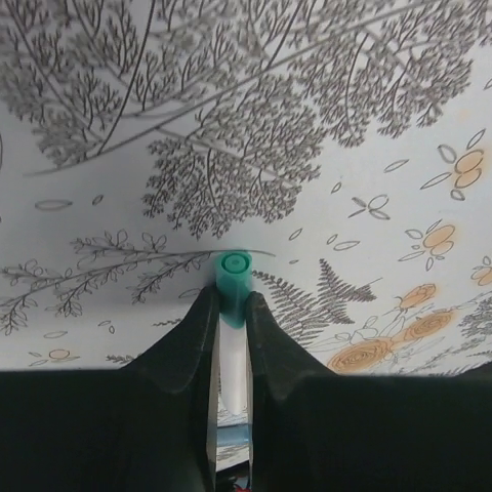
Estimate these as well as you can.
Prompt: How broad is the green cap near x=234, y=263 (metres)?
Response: 0.011 m

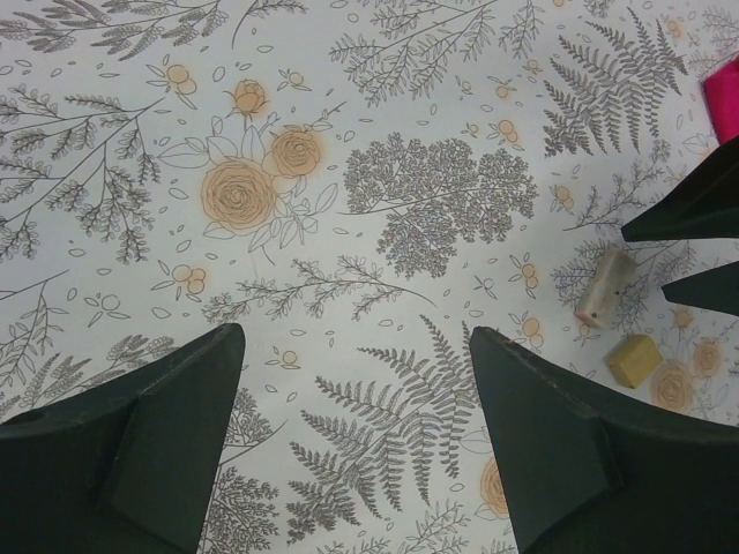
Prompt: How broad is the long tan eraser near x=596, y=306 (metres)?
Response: 0.022 m

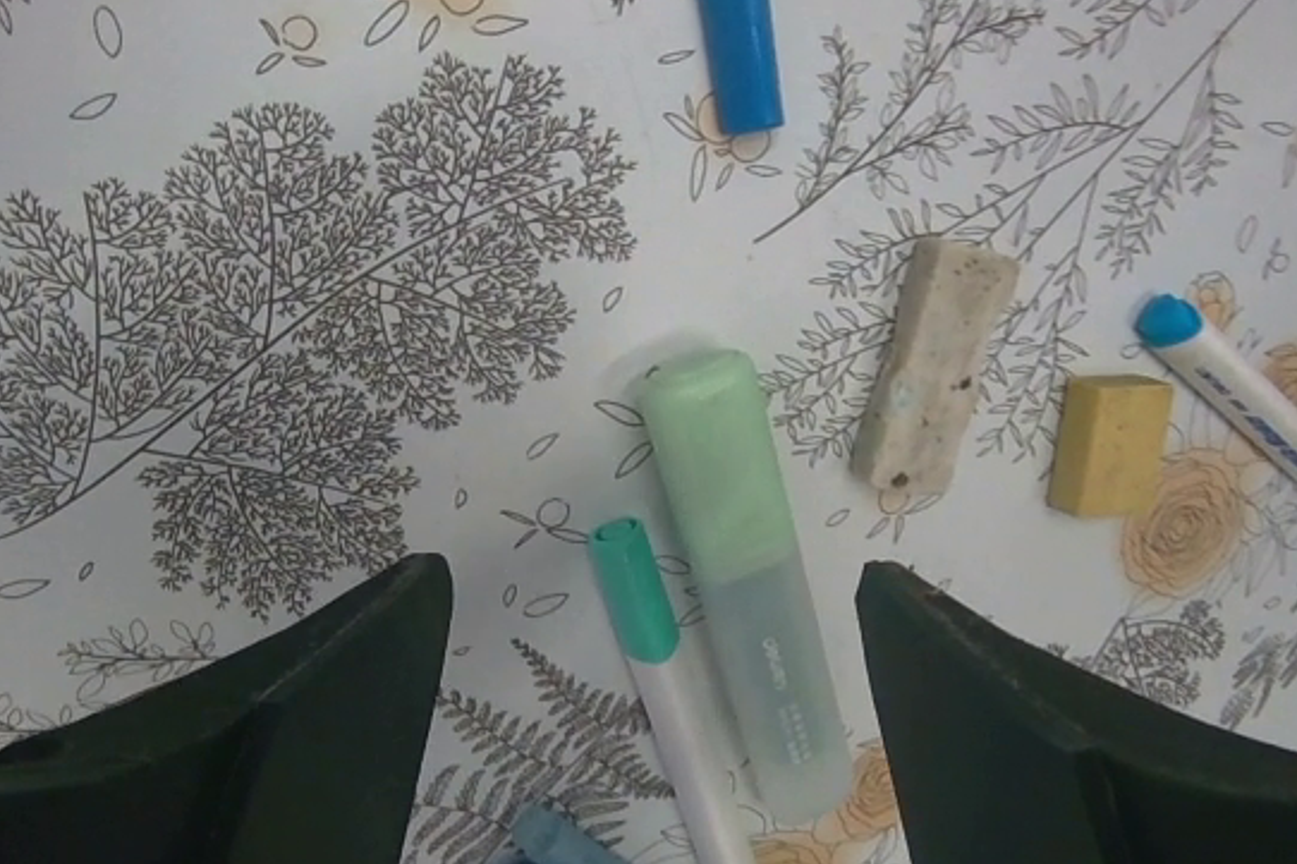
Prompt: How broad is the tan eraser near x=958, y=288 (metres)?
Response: 0.020 m

